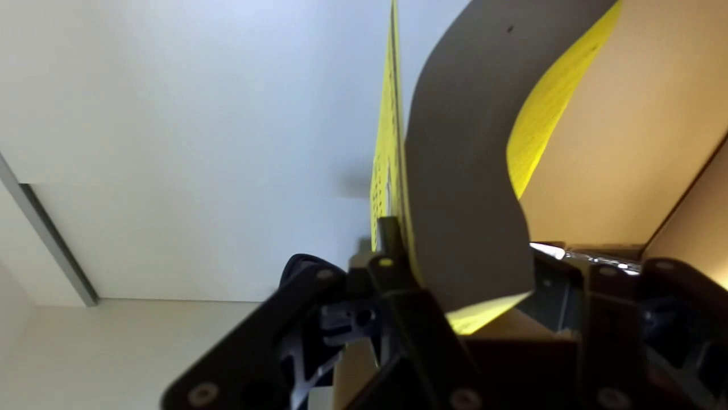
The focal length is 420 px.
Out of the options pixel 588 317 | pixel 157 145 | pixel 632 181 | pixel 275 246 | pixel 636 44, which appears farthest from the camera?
pixel 275 246

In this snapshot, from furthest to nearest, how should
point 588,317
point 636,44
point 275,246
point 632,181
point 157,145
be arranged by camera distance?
point 275,246 → point 157,145 → point 632,181 → point 636,44 → point 588,317

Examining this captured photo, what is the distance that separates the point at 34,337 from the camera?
2532 millimetres

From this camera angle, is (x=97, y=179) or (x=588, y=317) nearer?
(x=588, y=317)

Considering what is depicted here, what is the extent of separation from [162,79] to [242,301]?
1.527m

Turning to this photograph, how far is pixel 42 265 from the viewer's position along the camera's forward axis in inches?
96.98

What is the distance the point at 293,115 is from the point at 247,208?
2.061 ft

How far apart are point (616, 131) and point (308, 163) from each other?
63.44 inches

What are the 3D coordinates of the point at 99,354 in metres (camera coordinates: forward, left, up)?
(2.465, 1.581, -0.878)

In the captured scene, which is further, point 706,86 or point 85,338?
point 85,338

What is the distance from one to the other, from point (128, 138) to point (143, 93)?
0.265m

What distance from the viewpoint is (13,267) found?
2.481 metres

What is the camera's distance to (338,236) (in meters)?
2.314

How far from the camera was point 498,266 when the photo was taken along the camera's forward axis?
0.120 metres

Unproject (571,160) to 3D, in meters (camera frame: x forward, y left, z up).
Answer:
(0.485, -0.238, 0.053)

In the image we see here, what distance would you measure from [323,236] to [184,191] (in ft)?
2.468

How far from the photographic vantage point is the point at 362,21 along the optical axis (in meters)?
1.547

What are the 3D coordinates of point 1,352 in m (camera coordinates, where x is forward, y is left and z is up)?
(2.411, 2.107, -0.849)

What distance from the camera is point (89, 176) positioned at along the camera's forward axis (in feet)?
6.777

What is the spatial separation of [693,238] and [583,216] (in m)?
0.118

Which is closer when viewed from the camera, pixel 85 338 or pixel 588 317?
pixel 588 317

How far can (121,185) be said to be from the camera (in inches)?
82.52

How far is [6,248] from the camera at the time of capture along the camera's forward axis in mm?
2373
